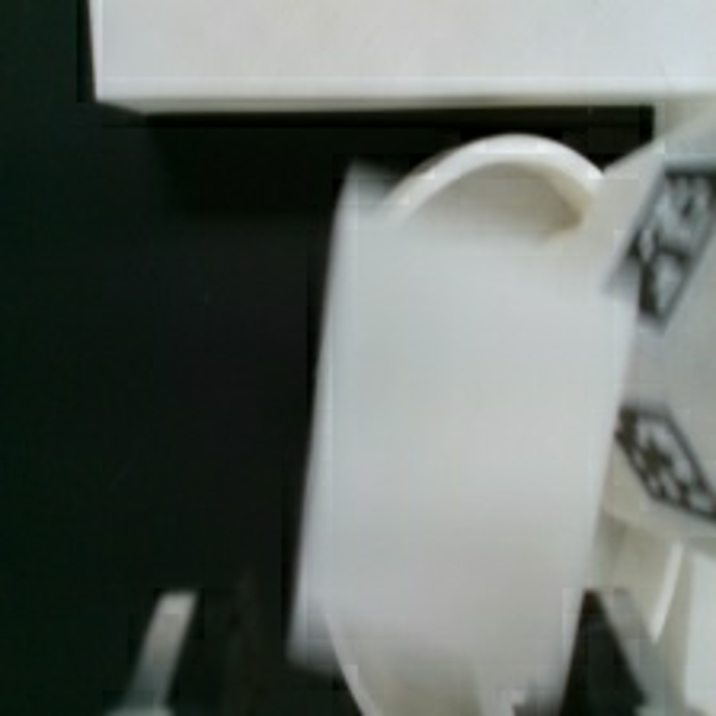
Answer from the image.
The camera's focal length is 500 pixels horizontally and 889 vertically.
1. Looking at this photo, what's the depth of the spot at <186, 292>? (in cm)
15.1 cm
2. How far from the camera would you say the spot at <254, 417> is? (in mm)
156 mm
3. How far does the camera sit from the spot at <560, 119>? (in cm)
15.0 cm
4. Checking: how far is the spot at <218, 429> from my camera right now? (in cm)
15.6 cm
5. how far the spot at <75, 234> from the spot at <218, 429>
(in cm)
5.2 cm
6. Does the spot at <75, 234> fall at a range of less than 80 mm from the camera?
nope
